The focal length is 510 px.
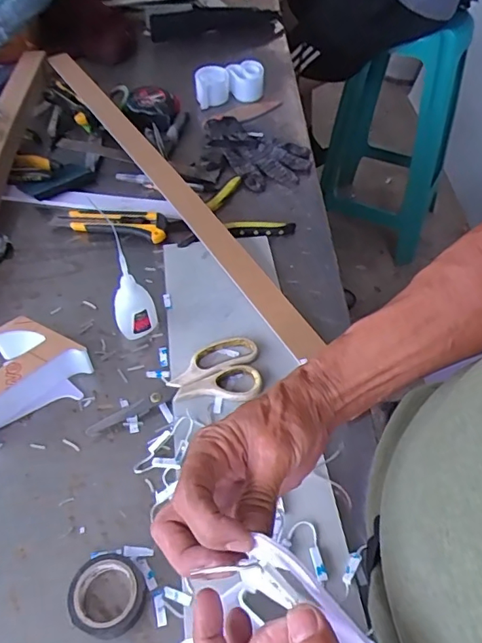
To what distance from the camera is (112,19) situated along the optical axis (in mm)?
1004

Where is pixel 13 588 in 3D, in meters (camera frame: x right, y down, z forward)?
(-0.184, 0.216, 0.416)

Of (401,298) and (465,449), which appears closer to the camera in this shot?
(465,449)

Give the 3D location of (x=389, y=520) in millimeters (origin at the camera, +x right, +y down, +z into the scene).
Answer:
(86, 115, 297)

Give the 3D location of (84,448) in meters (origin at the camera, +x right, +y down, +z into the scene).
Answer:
(-0.150, 0.122, 0.495)

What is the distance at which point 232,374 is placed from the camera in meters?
0.54

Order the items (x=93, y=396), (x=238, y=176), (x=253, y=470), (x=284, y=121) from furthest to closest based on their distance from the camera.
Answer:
(x=284, y=121), (x=238, y=176), (x=93, y=396), (x=253, y=470)

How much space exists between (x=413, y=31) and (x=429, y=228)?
0.74 metres

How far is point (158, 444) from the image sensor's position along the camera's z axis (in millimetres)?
488

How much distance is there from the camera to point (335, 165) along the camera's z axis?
1.85 m

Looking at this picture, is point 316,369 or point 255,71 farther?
point 255,71

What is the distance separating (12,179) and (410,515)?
706 millimetres

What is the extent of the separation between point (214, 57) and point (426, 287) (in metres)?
0.97

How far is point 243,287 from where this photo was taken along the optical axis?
62.0 centimetres

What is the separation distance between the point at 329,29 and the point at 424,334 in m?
1.17

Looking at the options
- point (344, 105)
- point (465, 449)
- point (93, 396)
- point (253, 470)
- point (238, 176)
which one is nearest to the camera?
point (465, 449)

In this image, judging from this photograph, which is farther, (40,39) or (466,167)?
(466,167)

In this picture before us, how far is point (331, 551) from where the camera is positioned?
0.43m

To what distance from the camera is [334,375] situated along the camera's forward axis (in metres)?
0.36

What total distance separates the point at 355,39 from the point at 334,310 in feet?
3.06

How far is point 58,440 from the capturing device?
1.636 ft

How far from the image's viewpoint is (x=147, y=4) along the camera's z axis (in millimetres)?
1105

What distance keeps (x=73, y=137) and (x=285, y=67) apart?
1.883 feet
